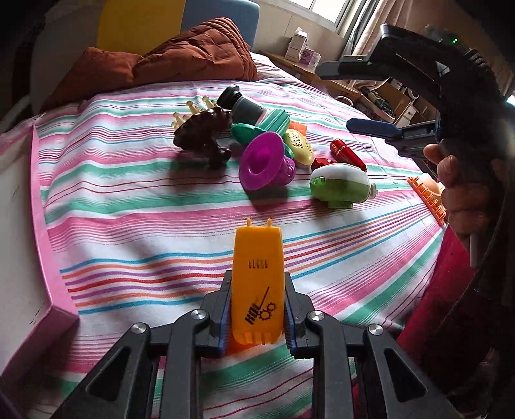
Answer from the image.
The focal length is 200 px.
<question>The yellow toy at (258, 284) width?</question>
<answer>25 mm</answer>
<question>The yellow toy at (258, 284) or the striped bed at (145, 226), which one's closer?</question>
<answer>The yellow toy</answer>
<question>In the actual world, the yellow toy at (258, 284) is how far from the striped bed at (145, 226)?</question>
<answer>93 mm</answer>
